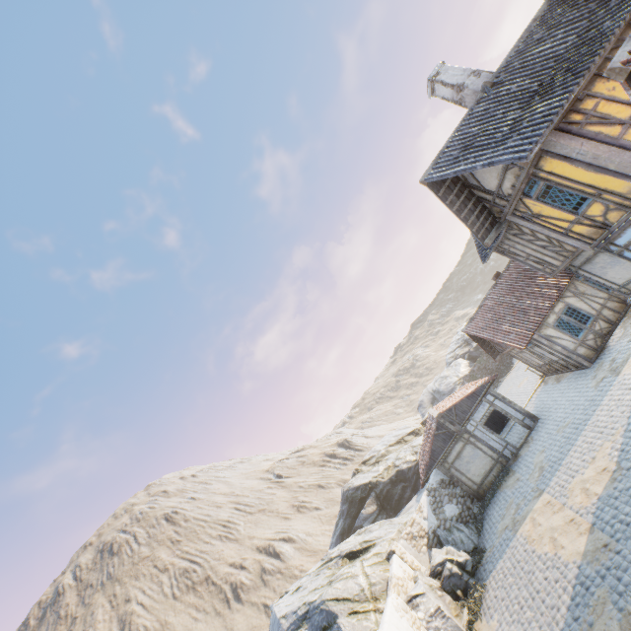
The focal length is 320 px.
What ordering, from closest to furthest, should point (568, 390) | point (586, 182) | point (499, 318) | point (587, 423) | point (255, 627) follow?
point (586, 182) → point (587, 423) → point (568, 390) → point (499, 318) → point (255, 627)

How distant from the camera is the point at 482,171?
35.8ft

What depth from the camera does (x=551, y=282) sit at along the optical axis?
18078 millimetres

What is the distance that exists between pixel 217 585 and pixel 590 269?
177 feet

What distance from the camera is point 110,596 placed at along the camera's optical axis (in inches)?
1975

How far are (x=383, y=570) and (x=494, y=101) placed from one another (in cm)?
2030

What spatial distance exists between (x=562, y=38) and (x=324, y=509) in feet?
180

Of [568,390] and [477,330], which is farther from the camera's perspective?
[477,330]

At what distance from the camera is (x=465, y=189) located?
39.5 feet

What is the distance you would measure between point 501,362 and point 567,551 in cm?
3017

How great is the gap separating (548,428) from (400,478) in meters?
16.6

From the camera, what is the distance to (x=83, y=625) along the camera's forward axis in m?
48.3

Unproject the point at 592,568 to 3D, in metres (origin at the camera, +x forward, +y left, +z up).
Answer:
(8.53, -7.48, -6.84)

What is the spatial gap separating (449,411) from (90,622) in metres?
65.0

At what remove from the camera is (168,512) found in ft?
207

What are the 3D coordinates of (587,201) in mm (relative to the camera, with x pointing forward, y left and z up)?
(9500, -8179, 3429)

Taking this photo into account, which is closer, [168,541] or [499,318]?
[499,318]

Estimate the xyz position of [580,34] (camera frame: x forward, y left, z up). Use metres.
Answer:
(9.47, -7.94, 8.45)

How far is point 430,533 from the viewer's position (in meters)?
16.2

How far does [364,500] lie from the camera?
3011 cm

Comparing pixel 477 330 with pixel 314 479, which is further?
pixel 314 479

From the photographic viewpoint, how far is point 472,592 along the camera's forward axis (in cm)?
1276

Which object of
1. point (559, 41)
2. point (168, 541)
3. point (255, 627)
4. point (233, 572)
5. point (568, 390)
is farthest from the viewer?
point (168, 541)
